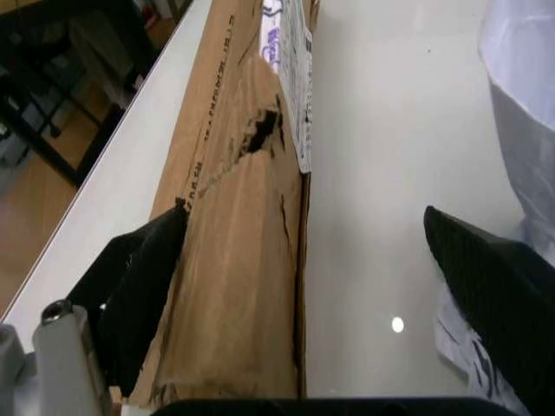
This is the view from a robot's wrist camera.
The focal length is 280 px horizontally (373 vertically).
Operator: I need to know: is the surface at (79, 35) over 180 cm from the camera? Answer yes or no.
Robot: no
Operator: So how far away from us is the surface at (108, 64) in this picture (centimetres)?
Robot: Maybe 146.9 cm.
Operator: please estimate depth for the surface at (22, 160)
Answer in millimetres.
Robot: 1844 mm.
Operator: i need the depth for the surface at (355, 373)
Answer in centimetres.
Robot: About 11.5 cm from the camera.
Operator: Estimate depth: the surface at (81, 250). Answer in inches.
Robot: Looks like 7.9 in.
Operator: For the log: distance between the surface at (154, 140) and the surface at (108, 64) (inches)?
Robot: ~61.3 in
